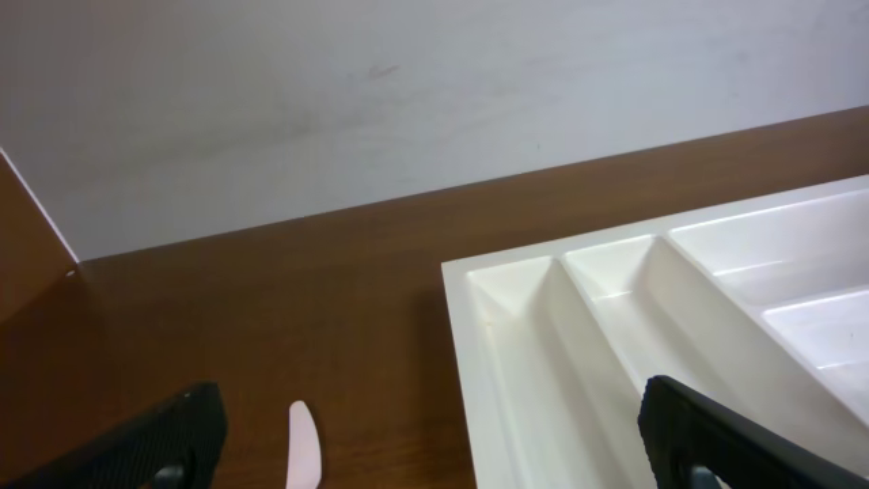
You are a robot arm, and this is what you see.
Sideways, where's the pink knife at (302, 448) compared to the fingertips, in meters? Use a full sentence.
The side-to-side move that centers the gripper on the pink knife at (302, 448) is 0.089 meters to the left.
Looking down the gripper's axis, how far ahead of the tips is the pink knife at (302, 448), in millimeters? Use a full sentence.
Ignoring sideways offset, the pink knife at (302, 448) is ahead of the fingertips along the gripper's axis by 131 millimeters.
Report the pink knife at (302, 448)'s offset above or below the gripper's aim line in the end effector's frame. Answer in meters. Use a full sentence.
In the end effector's frame, the vertical correction needed to align with the pink knife at (302, 448) is 0.178 meters down.
